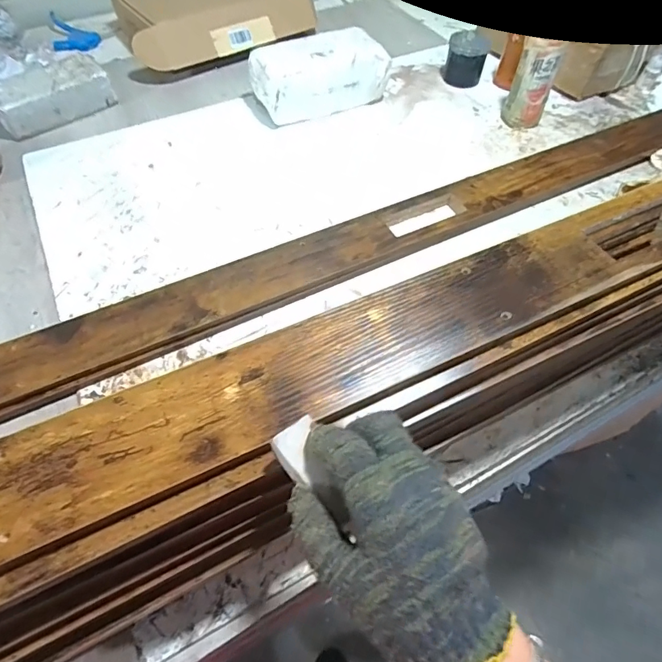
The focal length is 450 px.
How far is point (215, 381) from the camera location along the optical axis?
334 mm

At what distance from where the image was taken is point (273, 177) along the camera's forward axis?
0.766 meters

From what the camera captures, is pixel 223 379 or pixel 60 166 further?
pixel 60 166

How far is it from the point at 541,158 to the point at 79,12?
1144 mm

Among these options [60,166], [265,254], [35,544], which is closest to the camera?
[35,544]

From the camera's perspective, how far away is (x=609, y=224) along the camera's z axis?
44.7 centimetres

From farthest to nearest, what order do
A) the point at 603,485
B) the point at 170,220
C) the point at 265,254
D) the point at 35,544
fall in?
the point at 603,485
the point at 170,220
the point at 265,254
the point at 35,544

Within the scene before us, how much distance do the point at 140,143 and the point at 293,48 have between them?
0.329m

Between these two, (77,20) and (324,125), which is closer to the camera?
(324,125)

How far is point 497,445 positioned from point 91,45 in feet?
3.969

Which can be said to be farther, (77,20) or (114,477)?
(77,20)

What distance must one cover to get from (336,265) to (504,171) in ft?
1.158

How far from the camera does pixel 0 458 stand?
0.989ft

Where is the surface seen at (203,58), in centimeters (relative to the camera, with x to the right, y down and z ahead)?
(-26.9, -57.6, 94.4)

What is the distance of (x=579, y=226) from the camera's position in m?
0.435

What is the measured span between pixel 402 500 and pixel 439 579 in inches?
1.62

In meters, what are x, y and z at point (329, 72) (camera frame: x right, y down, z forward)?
(-0.003, -0.468, 0.808)

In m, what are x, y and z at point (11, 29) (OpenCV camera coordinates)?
(-0.736, -0.694, 1.028)

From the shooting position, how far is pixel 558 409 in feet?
1.721

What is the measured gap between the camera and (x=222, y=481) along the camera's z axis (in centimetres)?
30.3

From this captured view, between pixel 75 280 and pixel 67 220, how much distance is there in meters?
0.127

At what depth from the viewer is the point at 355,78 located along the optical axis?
833 millimetres

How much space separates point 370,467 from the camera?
238mm
